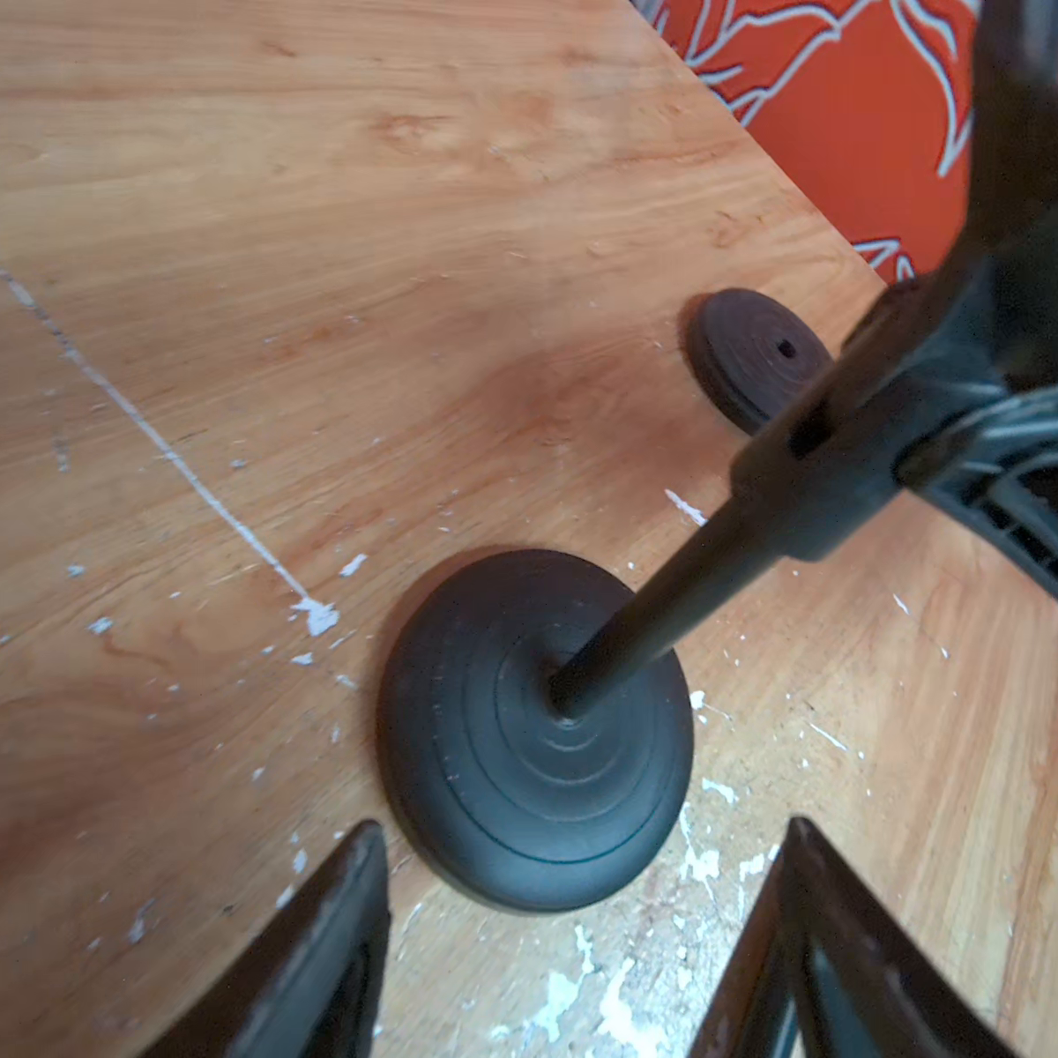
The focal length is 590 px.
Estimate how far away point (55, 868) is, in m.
0.145
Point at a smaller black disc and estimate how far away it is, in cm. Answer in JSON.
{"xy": [540, 802], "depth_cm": 18.5}
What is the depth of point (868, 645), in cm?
30.5
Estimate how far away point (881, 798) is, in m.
0.263
